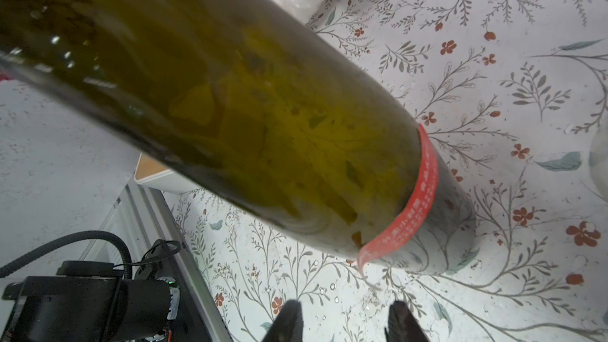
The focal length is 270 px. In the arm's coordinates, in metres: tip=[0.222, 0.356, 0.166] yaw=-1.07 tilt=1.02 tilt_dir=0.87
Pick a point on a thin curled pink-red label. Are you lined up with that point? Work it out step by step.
Thin curled pink-red label: at (396, 235)
Going straight down, the gripper lands at: (441, 312)
Offset right in the picture ≈ 0.014 m (as if seen from straight overhead; perspective puts the point's pixel left of the landing spot)
Offset up in the picture ≈ 0.030 m
Picture right, in the arm's axes = (cos(yaw), sin(yaw)) = (cos(-1.07), sin(-1.07)) = (0.480, -0.877)
Picture up, in the arm's axes = (-sin(yaw), cos(yaw)) = (0.877, 0.480)
Move = offset right * picture right + offset up * picture up = 0.014 * (0.480, -0.877) + 0.030 * (0.877, 0.480) = (0.033, 0.002) m
Goal = tip + move = (0.222, 0.356) + (0.033, 0.002) = (0.255, 0.358) m
Length of the move = sqrt(0.033^2 + 0.002^2) = 0.033 m
Lined up (within 0.02 m)? 0.033 >= 0.02, so no
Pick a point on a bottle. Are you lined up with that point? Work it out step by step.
Bottle: at (168, 32)
Going straight down, the gripper lands at: (441, 312)
Offset right in the picture ≈ -0.002 m
Offset up in the picture ≈ 0.054 m
Picture right, in the arm's axes = (cos(yaw), sin(yaw)) = (cos(-1.07), sin(-1.07)) = (0.480, -0.877)
Picture up, in the arm's axes = (-sin(yaw), cos(yaw)) = (0.877, 0.480)
Move = offset right * picture right + offset up * picture up = -0.002 * (0.480, -0.877) + 0.054 * (0.877, 0.480) = (0.046, 0.028) m
Goal = tip + move = (0.222, 0.356) + (0.046, 0.028) = (0.268, 0.384) m
Length of the move = sqrt(0.046^2 + 0.028^2) = 0.054 m
Lined up (within 0.02 m)? 0.054 >= 0.02, so no
